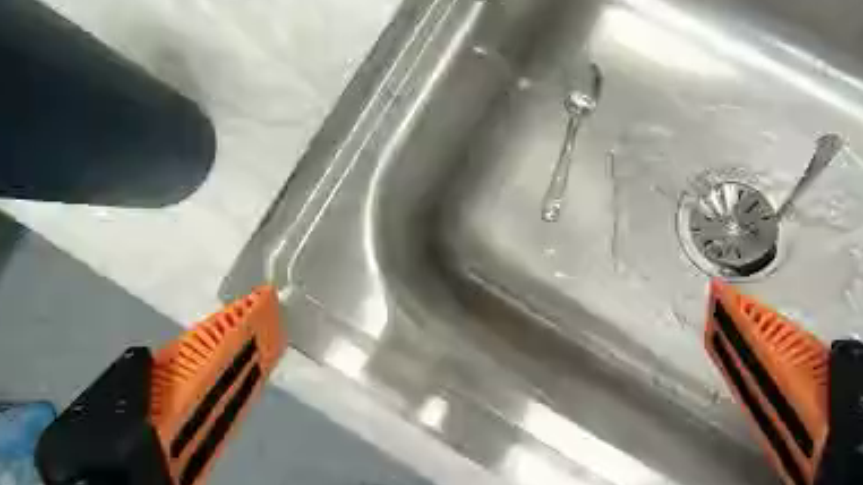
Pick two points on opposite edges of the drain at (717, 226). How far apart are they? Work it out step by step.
True size ≈ 9.3 cm
Opposite edges: (678, 226), (778, 226)
Size in the image = 778 − 678 = 100 px
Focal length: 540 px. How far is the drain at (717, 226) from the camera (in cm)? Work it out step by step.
Depth = focal length × true size / size in the image = 540 × 9.3 / 100 = 50.2 cm
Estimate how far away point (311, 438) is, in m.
1.065
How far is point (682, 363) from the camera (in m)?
0.491
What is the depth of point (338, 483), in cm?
105.4
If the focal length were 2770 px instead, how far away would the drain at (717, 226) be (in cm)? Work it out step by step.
Depth = focal length × true size / size in the image = 2770 × 9.3 / 100 = 257.6 cm
